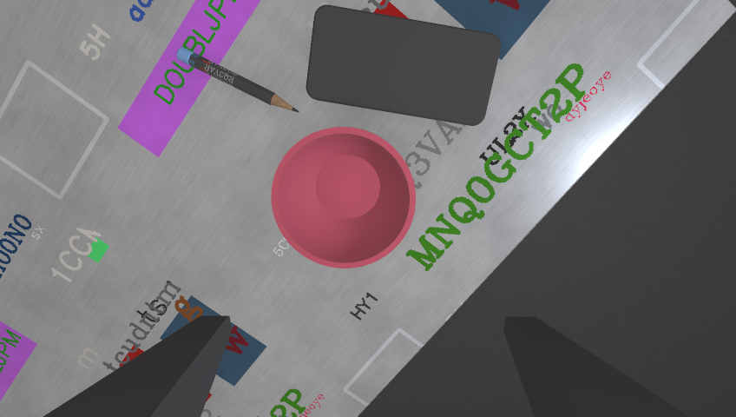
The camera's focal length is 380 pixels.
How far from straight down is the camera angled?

14 deg

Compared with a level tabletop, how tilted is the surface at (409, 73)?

0 deg

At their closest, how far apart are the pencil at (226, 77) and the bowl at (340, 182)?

0.032 m

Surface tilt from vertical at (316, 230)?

26 deg

